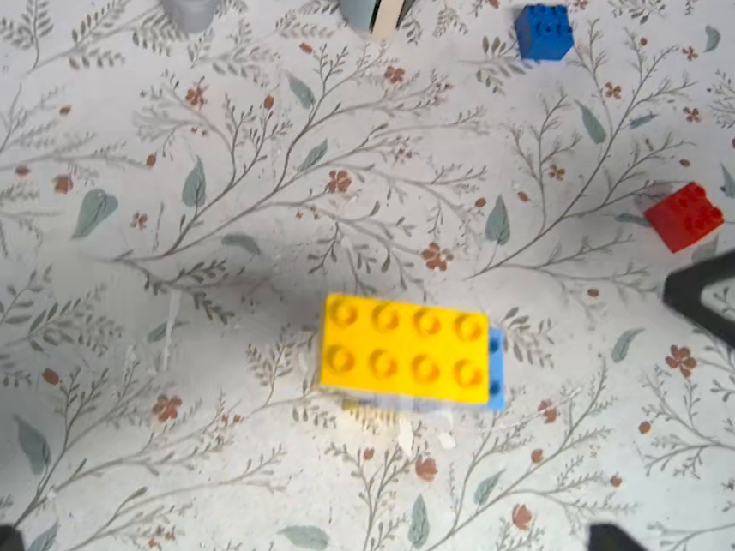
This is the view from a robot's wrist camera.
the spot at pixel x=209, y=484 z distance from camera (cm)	30
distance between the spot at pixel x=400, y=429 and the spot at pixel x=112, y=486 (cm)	15
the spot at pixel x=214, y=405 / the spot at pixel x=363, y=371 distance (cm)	13
